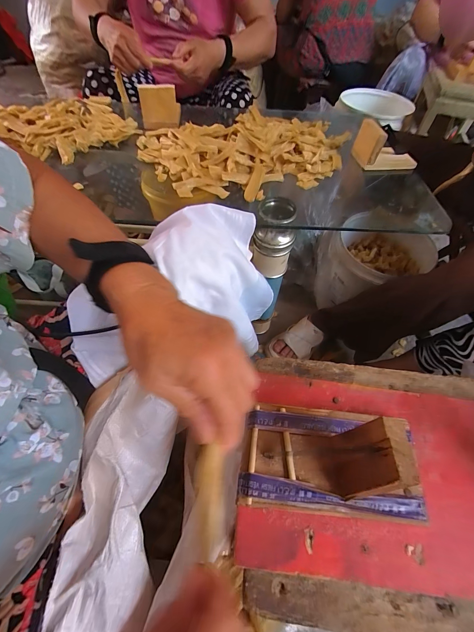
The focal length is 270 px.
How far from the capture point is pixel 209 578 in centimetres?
15.4

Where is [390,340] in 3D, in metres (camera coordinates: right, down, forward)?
(0.344, 0.055, 0.602)

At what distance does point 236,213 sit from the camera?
402 mm

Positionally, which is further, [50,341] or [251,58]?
[251,58]

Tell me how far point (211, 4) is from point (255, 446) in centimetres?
102.1

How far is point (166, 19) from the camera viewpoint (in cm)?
70.3

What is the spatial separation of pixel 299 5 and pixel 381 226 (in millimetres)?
1242

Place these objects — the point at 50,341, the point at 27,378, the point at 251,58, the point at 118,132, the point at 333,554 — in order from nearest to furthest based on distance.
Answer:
the point at 333,554, the point at 27,378, the point at 50,341, the point at 118,132, the point at 251,58

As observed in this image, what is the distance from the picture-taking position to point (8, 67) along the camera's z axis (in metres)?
1.519

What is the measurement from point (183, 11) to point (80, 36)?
2.497 feet

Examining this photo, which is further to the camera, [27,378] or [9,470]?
[27,378]

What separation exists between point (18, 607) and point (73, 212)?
1.371ft

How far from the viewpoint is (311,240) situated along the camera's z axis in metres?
0.773

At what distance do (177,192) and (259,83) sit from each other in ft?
4.386

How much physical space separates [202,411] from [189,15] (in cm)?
97.8

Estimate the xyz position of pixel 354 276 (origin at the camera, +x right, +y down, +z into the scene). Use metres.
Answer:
(0.308, -0.105, 0.710)

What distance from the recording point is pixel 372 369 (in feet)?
1.099

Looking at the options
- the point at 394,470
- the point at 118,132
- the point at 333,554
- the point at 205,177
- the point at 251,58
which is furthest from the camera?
the point at 251,58

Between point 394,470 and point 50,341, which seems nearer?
point 394,470

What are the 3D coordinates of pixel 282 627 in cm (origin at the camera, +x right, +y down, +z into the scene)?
(5.3, 35.7, 30.9)

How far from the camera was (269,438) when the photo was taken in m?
0.257

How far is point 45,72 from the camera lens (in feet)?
3.768

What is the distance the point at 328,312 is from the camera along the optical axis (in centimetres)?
73.2
